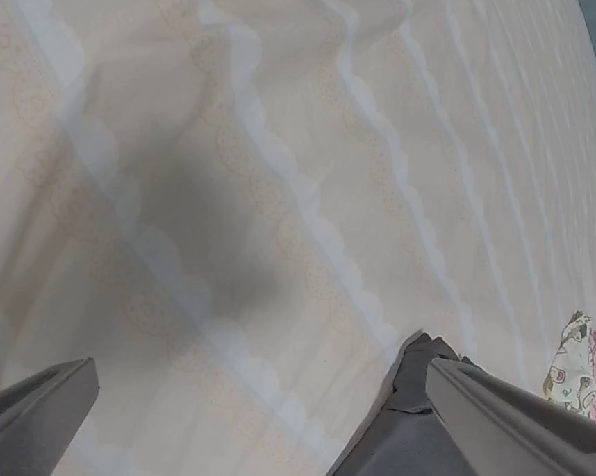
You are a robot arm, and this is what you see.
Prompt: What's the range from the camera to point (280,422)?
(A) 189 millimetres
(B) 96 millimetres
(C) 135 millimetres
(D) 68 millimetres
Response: (A) 189 millimetres

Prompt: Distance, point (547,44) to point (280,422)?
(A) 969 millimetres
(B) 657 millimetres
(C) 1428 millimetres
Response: (B) 657 millimetres

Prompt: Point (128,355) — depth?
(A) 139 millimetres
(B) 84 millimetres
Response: (A) 139 millimetres

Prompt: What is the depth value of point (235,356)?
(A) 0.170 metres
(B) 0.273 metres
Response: (A) 0.170 metres

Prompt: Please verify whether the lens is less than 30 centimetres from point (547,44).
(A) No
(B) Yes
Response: (A) No

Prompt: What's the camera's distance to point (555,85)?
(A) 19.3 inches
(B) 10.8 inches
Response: (A) 19.3 inches

